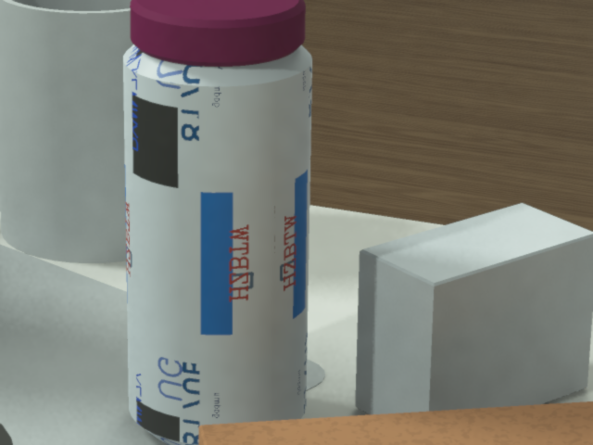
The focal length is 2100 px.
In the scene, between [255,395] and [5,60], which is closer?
[255,395]

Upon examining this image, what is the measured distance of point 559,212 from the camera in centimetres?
312.3

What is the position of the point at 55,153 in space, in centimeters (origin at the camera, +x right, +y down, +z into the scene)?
(-9.7, -2.8, 84.2)

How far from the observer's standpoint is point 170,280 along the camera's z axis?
2.223 ft

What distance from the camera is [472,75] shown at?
375.6 centimetres

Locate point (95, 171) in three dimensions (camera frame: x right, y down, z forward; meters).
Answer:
(-0.080, -0.020, 0.843)

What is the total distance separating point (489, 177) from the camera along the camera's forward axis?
3.261 m

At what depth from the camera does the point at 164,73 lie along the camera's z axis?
25.81 inches

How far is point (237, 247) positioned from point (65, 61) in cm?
18.6

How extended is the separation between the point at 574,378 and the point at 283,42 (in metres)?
0.176

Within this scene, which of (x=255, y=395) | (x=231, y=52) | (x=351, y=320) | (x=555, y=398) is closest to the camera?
(x=231, y=52)

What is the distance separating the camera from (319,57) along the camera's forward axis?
384.4 cm

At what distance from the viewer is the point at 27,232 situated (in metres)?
0.862

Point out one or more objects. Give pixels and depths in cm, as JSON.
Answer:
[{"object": "box", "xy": [475, 314], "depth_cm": 70.5}]

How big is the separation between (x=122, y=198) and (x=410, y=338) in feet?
0.619

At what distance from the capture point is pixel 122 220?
85.3 cm

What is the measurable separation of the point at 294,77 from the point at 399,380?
0.117 m

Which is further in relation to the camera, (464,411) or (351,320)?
(351,320)
